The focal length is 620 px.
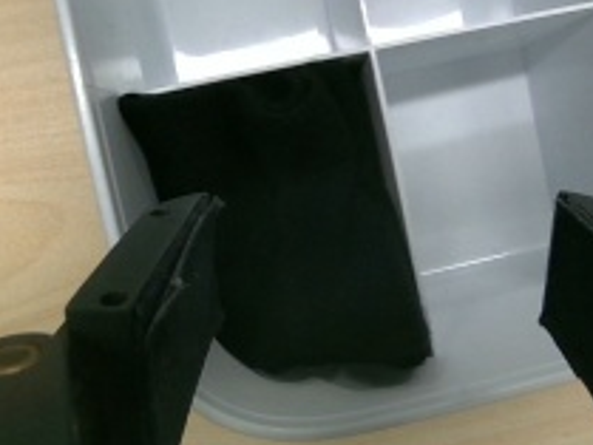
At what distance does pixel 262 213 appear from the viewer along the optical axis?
146 millimetres

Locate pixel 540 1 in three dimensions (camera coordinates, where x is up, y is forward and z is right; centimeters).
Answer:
(6.6, 17.7, 7.3)

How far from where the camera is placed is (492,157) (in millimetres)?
199

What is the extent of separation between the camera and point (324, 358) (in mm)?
146

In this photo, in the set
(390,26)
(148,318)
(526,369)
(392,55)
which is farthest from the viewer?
(390,26)

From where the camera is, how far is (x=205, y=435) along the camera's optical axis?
0.207 meters

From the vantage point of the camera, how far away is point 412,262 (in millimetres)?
145

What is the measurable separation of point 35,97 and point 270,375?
11.6cm

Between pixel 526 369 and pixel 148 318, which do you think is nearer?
pixel 148 318

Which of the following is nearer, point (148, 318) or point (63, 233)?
point (148, 318)

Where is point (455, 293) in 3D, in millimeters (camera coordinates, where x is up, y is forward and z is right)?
(-22, 191, 50)

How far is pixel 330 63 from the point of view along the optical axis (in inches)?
5.51

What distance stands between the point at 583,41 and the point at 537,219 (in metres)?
0.064

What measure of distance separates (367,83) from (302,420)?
7.7 cm

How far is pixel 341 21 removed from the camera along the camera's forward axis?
0.186m

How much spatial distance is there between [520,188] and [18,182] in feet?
0.528

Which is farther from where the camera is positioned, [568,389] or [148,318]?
[568,389]

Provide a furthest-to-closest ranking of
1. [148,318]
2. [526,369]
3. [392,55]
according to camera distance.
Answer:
[392,55] → [526,369] → [148,318]

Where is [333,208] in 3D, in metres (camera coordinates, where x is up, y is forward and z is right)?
(0.003, 0.146, 0.009)

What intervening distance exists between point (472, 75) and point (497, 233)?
0.053 m

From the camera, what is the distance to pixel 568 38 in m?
0.166

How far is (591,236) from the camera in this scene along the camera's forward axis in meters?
0.084
